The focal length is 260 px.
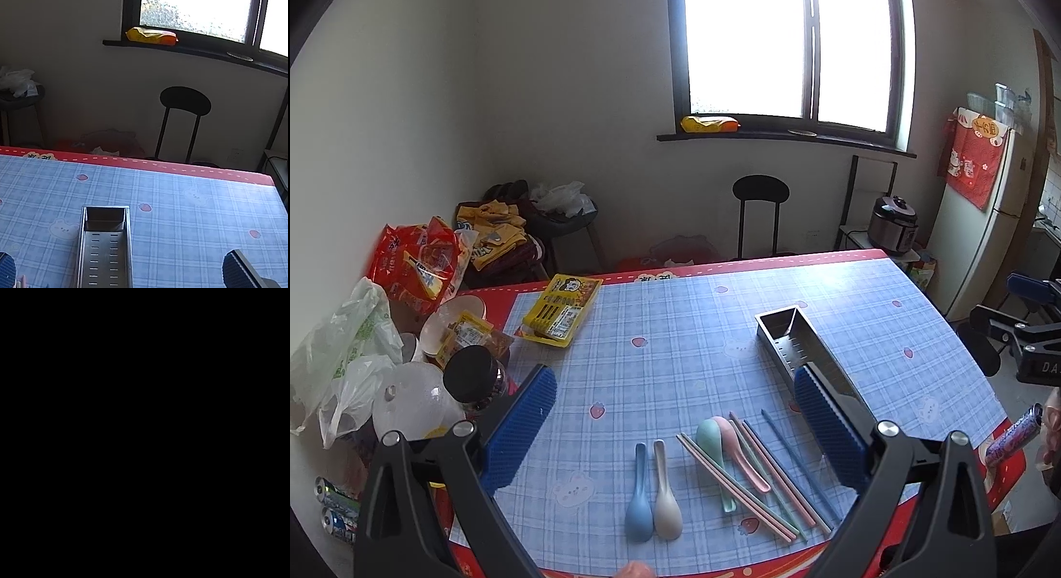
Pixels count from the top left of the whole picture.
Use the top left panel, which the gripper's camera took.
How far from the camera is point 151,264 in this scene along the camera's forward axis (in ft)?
1.467

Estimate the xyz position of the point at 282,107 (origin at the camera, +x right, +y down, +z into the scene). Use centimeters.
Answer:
(82.9, -24.2, 136.7)

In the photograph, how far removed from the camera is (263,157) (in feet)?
5.064

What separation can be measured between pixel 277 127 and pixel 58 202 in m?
1.371

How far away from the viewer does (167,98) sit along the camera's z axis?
1224 millimetres

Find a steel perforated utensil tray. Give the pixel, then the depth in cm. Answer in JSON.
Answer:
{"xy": [105, 277], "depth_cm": 41.0}

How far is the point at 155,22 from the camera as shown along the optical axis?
4.244ft

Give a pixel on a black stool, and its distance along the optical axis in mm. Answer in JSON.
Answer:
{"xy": [184, 98], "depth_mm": 1195}

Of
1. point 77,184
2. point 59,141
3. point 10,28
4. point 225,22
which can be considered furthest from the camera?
point 59,141

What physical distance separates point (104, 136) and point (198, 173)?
86.0 cm

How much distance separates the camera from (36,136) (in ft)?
4.791

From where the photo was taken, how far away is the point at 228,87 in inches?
52.80

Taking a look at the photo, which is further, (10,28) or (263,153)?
(263,153)

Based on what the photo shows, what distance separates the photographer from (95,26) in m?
1.195

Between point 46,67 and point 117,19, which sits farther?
point 46,67

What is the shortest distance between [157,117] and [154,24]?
1.738 ft

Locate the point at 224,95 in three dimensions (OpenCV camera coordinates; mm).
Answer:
(450, -281, 1366)

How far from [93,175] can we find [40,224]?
0.201 metres

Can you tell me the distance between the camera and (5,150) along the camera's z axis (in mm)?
699
